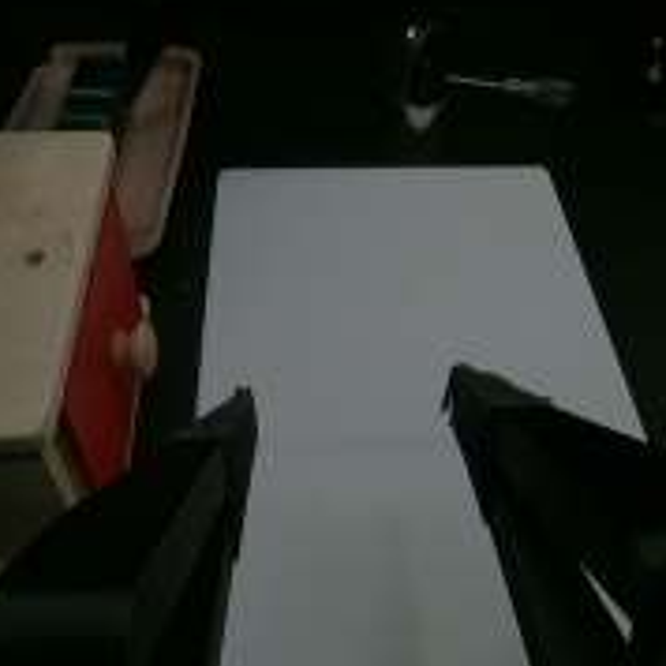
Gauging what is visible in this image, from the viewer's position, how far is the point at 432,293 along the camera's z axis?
37.3cm

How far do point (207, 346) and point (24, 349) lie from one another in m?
0.132

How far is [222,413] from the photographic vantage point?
12.8 centimetres

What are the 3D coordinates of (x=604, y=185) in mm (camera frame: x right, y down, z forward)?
(205, -84, 429)

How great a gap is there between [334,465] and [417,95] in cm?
24.2

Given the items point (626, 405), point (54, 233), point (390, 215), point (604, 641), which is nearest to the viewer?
point (604, 641)

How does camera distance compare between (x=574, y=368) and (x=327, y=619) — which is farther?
(x=574, y=368)

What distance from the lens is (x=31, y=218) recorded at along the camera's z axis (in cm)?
26.4

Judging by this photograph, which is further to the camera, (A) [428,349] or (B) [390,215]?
(B) [390,215]

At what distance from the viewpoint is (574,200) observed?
0.421 meters

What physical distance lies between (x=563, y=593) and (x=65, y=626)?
87mm

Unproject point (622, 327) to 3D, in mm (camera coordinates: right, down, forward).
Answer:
(184, -3, 361)

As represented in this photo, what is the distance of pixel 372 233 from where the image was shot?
400 millimetres

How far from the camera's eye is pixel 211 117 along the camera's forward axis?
467 mm

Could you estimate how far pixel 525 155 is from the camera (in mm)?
446

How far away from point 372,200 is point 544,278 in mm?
126

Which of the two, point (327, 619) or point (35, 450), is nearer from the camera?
point (35, 450)

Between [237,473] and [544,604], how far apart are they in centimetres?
6.6

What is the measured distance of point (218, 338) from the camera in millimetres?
354

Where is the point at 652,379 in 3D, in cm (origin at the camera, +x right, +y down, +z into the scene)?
(19.2, 2.1, 34.1)

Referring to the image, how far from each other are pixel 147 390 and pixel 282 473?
0.295 ft

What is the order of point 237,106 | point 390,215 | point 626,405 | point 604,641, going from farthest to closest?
point 237,106
point 390,215
point 626,405
point 604,641

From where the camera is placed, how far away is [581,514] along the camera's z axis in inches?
3.40
